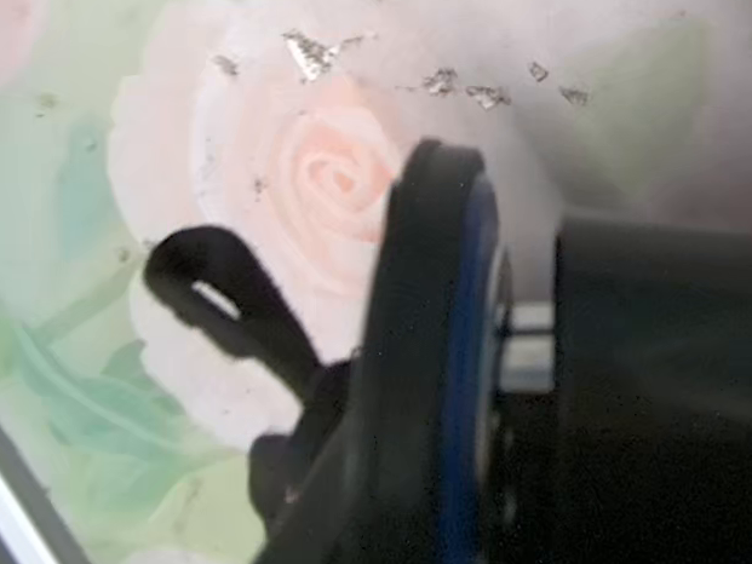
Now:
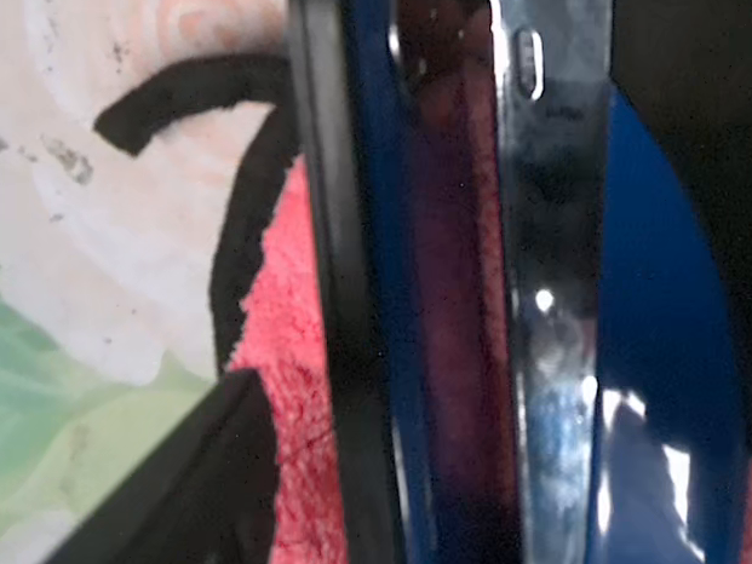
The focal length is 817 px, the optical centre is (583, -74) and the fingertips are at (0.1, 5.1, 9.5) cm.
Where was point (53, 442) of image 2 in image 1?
[172, 489]
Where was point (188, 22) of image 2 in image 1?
[314, 168]
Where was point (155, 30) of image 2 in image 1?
[289, 172]
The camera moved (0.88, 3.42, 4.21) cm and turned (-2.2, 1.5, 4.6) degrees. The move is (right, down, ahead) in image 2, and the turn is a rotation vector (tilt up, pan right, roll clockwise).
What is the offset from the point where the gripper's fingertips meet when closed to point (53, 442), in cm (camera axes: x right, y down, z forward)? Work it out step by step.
In image 1: (172, 489)
Lens distortion: small
Corrected for the turn = (172, 489) rotated by (2.2, -1.5, -4.6) degrees = (201, 482)
Disparity in x = 201 - 53 = 148 px
Pixels from centre = 201 - 583 = -382 px
Depth = (focal length * move right - pixels from centre * move ahead) / disparity = (817 * 0.88 - (-382) * 4.21) / 148 = (718.96 - (-1608.22)) / 148 = 2327.18 / 148 = 15.7 cm
Right of the camera ~ -10.3 cm
Down from the camera ~ 9.3 cm
Offset = (right, down, depth) - fingertips = (-10.3, 9.3, 15.7) - (0.1, 5.1, 9.5) = (-10.4, 4.2, 6.2) cm
Would the fingertips close on that exact spot? no
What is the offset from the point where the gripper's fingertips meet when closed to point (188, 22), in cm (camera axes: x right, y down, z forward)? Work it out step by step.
In image 1: (314, 168)
Lens distortion: small, but non-square pixels can throw off triangulation
Depth ~ 15.0 cm
Right of the camera ~ -7.3 cm
Down from the camera ~ 1.6 cm
Offset = (right, down, depth) - fingertips = (-7.3, 1.6, 15.0) - (0.1, 5.1, 9.5) = (-7.4, -3.5, 5.5) cm
Would the fingertips close on that exact spot? no
